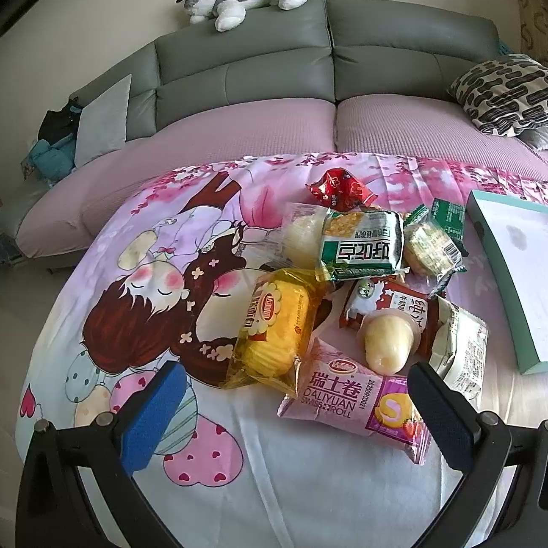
Operator: Give a pixel on a red pack, and its distance along the optical axis in cm.
Robot: (339,188), 27.5 centimeters
Operator: At which pixel can you see the pink roll pack, and how far away, in cm?
Robot: (352,400), 14.6 centimeters
Operator: Estimate how far from the lens the yellow cake pack is.
Robot: 17.2 centimeters
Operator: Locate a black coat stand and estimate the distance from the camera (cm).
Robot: not found
